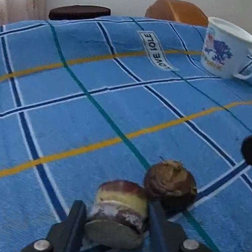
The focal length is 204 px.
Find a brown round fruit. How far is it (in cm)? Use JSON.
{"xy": [170, 185], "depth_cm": 12.9}
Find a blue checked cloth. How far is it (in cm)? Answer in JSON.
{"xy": [55, 127], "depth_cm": 18.0}
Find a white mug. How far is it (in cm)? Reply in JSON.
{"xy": [225, 51], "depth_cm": 27.7}
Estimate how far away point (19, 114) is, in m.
0.19
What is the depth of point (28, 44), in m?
0.24
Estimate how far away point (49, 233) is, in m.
0.09
